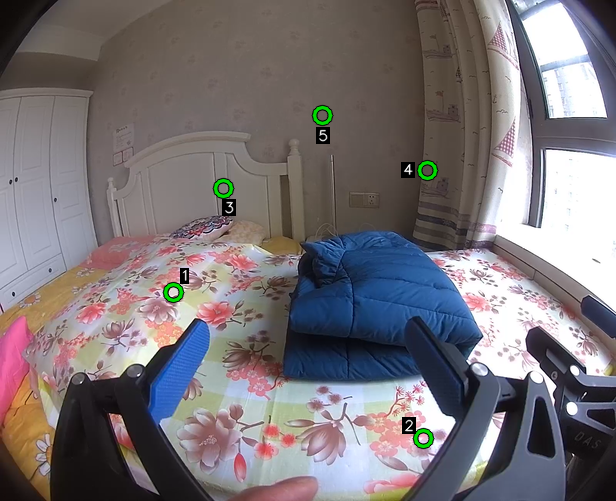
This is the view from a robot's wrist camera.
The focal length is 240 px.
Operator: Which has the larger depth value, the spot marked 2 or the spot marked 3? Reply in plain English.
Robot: The spot marked 3 lies farther out.
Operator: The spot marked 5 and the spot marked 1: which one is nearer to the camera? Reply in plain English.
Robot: The spot marked 1 is nearer the lens.
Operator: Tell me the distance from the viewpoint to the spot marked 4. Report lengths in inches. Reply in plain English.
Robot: About 38.3 inches.
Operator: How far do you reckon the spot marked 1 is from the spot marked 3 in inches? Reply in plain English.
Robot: It comes to 40.3 inches.
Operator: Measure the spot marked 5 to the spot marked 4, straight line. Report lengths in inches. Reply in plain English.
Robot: Just about 25.1 inches.
